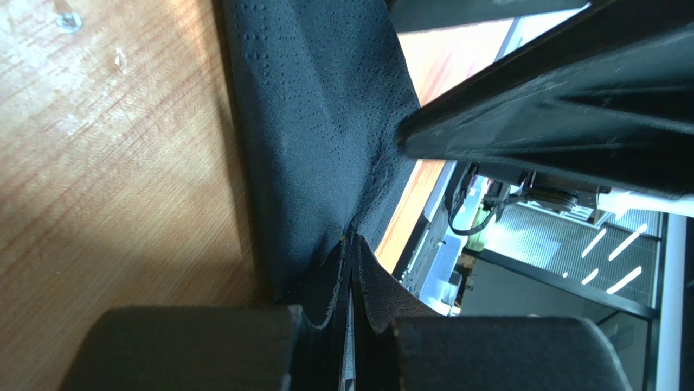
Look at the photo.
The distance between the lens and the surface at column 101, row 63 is 5.2 centimeters.
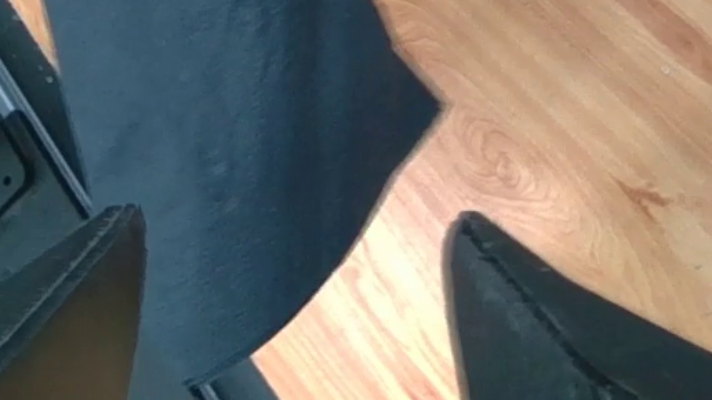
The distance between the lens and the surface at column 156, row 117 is 19.5 centimeters.
